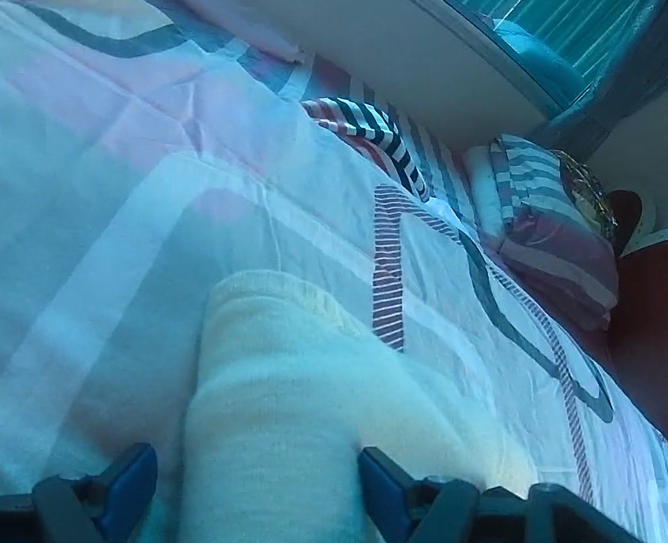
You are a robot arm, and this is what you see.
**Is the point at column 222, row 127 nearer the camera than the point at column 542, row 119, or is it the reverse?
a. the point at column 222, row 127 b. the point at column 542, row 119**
a

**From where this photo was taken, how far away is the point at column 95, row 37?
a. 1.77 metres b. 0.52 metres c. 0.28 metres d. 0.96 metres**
c

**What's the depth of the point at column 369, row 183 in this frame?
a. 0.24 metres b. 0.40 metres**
b

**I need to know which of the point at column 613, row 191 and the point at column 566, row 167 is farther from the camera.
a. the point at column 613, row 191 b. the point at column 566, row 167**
a

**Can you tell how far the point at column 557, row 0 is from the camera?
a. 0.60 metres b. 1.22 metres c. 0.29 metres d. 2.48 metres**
d

